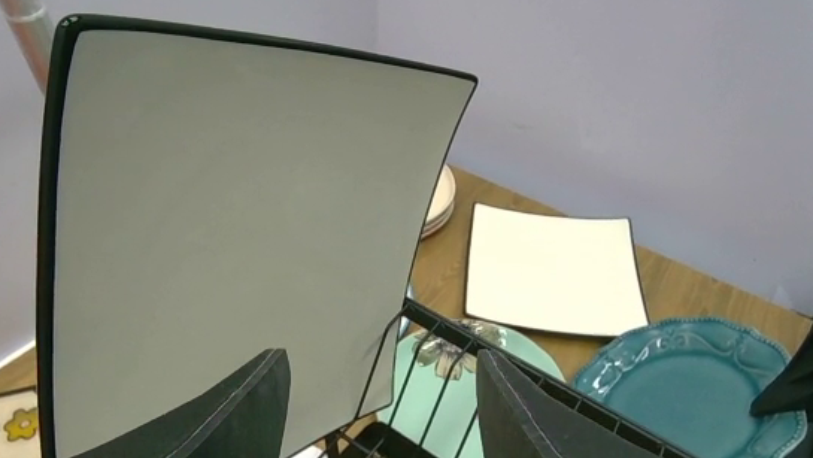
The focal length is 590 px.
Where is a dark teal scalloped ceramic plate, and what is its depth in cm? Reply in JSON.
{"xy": [685, 378], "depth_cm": 53.7}
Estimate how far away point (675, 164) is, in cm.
76.9
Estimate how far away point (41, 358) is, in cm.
17.3
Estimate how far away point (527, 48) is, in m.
0.787
